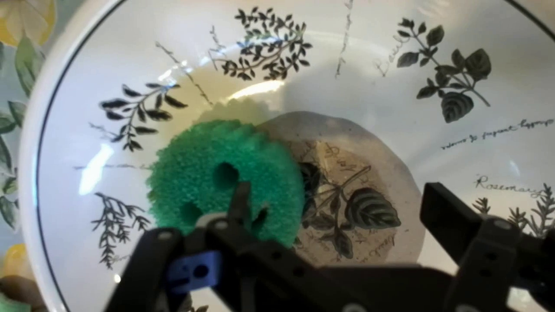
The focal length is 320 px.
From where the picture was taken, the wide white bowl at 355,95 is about 19.0 centimeters away.
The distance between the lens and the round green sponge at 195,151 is 17.8 centimeters.
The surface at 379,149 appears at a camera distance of 19.7 centimeters.
